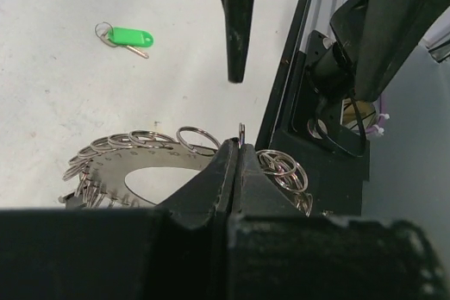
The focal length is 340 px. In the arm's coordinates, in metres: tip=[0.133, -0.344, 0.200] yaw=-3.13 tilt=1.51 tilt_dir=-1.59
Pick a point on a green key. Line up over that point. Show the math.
Green key: at (119, 35)
Going straight down, the gripper lands at: (148, 242)
Error right in the image ~ -0.073 m
Error up in the image ~ 0.202 m
Image right, in the arm's axes = (cos(yaw), sin(yaw)) = (cos(-3.13), sin(-3.13)) = (-1.000, -0.012)
Image up, in the arm's axes = (-sin(yaw), cos(yaw)) = (0.012, -1.000)
Move = error right * image right + error up * image up = -0.073 * (-1.000, -0.012) + 0.202 * (0.012, -1.000) = (0.075, -0.201) m
Target = tip + move = (0.133, -0.344) + (0.075, -0.201) = (0.208, -0.545) m
Distance to move = sqrt(0.075**2 + (-0.201)**2) = 0.215 m
Lined up to begin with (within 0.02 m)? 0.215 >= 0.02, so no
